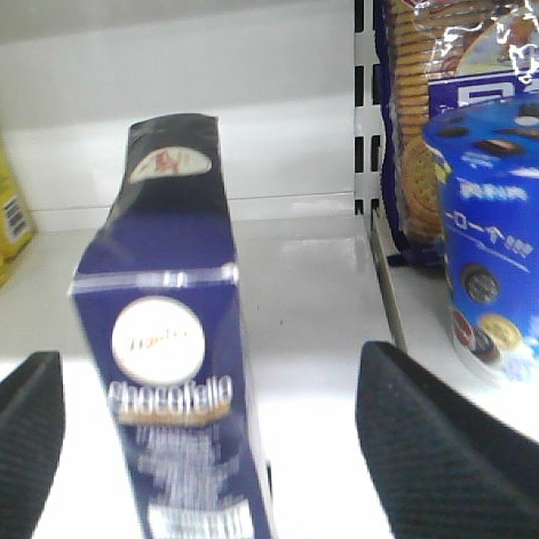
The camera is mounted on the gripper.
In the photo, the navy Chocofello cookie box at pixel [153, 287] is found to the left of the gripper.
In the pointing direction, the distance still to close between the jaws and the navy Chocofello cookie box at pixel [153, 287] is 2.1 centimeters.
